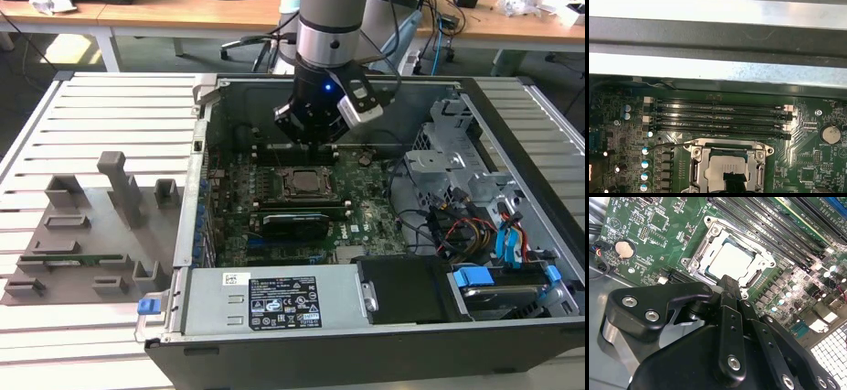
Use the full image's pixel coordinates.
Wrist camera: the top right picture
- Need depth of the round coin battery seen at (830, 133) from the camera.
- 206 millimeters
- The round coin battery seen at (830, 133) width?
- 24 millimeters
